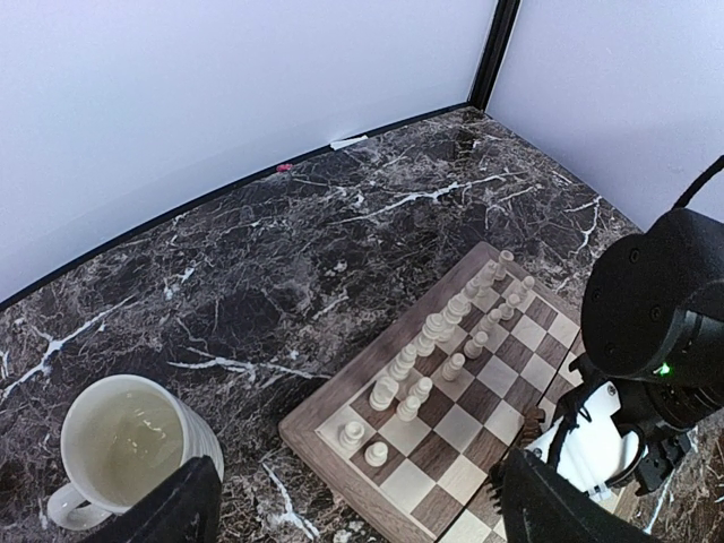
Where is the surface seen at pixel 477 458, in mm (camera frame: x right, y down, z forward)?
(96, 142, 265)

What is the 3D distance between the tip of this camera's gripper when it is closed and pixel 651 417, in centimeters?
18.0

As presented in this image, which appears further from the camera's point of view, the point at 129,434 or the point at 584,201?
the point at 584,201

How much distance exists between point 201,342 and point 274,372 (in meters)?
0.07

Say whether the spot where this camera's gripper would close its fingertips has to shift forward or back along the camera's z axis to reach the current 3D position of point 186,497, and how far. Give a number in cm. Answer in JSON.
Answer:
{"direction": "back", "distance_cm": 1.9}

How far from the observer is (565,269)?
17.01 inches

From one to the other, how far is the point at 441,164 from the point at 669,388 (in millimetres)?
441

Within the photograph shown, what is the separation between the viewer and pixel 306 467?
0.901 feet

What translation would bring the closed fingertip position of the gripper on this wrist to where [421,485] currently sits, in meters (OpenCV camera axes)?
(0.047, 0.099, 0.158)

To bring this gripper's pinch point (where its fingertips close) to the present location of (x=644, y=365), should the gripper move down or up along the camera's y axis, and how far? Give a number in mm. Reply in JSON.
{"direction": "up", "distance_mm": 21}

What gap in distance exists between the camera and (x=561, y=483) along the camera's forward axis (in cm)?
6.8

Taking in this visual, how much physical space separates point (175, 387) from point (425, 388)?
208mm

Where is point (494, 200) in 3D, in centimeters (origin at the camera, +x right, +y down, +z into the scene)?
(19.2, -9.9, 49.6)

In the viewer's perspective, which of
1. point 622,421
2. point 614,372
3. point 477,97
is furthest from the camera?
point 477,97

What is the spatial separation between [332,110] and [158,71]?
25.8 cm

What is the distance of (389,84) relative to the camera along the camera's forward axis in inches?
21.77

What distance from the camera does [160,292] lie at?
35.6cm

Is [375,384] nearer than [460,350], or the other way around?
[375,384]

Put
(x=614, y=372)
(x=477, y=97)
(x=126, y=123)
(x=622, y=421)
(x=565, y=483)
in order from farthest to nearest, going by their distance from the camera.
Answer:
1. (x=477, y=97)
2. (x=126, y=123)
3. (x=622, y=421)
4. (x=614, y=372)
5. (x=565, y=483)

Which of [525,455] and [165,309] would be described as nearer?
[525,455]

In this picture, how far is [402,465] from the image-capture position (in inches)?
10.21

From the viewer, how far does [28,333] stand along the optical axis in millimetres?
304

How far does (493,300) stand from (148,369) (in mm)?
329

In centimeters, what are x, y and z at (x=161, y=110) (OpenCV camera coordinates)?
(-20.3, -17.4, 35.3)

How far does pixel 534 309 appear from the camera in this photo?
14.09 inches

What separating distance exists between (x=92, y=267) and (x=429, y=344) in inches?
14.18

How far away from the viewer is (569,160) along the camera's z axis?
0.63m
